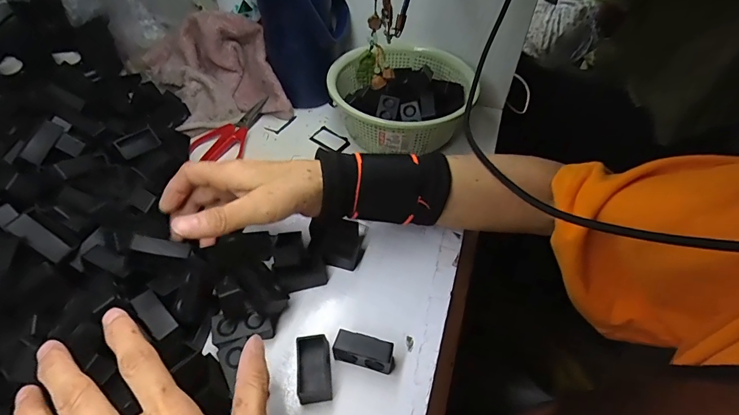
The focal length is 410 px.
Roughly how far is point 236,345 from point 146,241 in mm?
102

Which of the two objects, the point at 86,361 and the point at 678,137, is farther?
the point at 678,137

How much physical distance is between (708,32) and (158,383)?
3.451ft

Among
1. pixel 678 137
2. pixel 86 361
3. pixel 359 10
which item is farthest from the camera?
pixel 678 137

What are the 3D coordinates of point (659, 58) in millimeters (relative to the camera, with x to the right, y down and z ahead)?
(583, -300, 814)

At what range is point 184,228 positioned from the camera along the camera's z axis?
0.272m

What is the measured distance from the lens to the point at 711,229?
0.248m

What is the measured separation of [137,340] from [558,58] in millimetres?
747

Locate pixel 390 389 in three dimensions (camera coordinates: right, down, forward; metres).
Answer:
(0.015, 0.130, 0.289)

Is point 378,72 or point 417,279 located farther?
point 378,72

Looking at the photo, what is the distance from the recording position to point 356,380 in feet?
0.963

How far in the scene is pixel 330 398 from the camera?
0.925ft

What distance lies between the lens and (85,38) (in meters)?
0.632

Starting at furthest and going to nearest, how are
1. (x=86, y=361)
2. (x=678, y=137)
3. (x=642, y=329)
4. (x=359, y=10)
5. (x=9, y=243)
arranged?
(x=678, y=137)
(x=359, y=10)
(x=642, y=329)
(x=9, y=243)
(x=86, y=361)

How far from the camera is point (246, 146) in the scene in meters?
0.519

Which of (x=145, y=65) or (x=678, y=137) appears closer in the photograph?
(x=145, y=65)

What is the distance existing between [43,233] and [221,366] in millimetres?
163

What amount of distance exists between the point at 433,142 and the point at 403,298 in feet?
0.706

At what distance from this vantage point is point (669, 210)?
26.6 cm

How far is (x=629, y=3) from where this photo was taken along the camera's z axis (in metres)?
0.692

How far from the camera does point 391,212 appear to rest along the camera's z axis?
0.343 m

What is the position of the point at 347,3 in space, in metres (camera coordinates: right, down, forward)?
(-0.029, -0.272, 0.540)

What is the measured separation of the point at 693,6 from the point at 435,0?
563 mm
